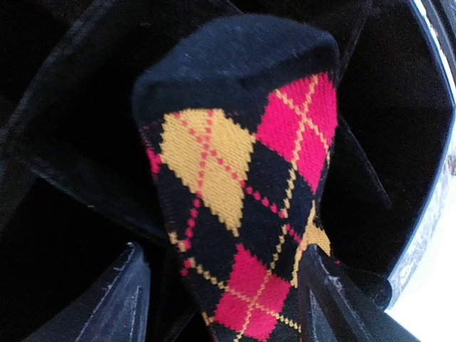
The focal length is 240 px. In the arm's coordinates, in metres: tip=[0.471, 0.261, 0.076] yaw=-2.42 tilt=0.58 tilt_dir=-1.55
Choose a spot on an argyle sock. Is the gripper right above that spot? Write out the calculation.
Argyle sock: at (235, 110)
Where the gripper would land: (224, 258)
Error right in the picture ≈ 0.007 m
Error up in the picture ≈ 0.049 m
Picture right, in the arm's axes = (cos(yaw), sin(yaw)) = (cos(-2.42), sin(-2.42)) = (-0.751, -0.661)
Picture up, in the arm's axes = (-sin(yaw), cos(yaw)) = (0.661, -0.751)
Move = error right × picture right + error up × picture up = 0.007 × (-0.751, -0.661) + 0.049 × (0.661, -0.751) = (0.027, -0.041) m
Target = tip + move = (0.471, 0.261) + (0.027, -0.041) = (0.498, 0.220) m
Length of the move = √(0.027² + (-0.041)²) = 0.049 m
Lined up (within 0.02 m)? 0.049 ≥ 0.02, so no
